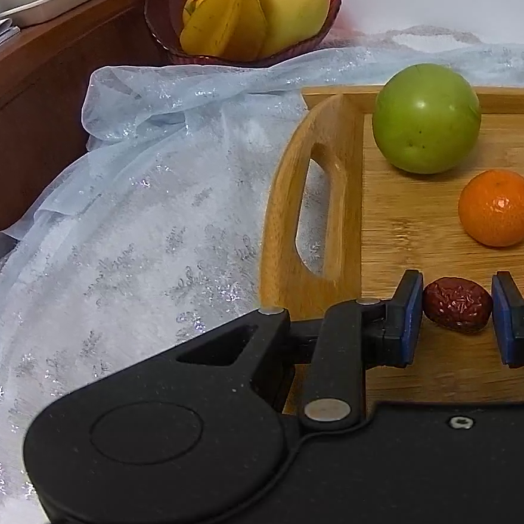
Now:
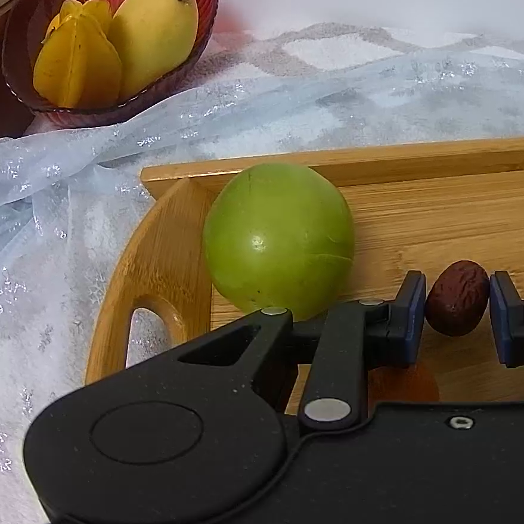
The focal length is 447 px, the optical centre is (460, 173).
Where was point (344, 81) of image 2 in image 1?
[449, 60]
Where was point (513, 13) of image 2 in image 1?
out of view
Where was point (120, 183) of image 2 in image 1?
[272, 105]
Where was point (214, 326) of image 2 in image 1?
[365, 182]
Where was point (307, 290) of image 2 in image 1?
[452, 138]
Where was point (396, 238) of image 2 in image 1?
[502, 143]
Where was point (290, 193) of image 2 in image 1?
[444, 77]
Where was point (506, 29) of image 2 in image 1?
out of view
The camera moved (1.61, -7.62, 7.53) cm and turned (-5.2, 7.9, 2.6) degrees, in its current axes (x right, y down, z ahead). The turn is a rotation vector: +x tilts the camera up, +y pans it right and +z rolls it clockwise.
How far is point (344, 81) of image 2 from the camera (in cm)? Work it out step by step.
Same point in image 1: (449, 60)
Lens distortion: small
With the camera's turn undone = (449, 60) rotated by (5.2, -7.9, -2.6) degrees = (379, 16)
Disparity in y = 16 - 81 = -65 px
Pixels from centre = 16 - 173 = -157 px
Depth = (focal length * move down - pixels from centre * move ahead) / disparity = (447 * (-7.62) - (-157) * 7.53) / (-65) = (-3406.14 - (-1182.21)) / (-65) = -2223.93 / (-65) = 34.2 cm
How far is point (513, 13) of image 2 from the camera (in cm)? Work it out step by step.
Same point in image 1: out of view, so can't triangulate
Depth by eye ≈ 53.6 cm
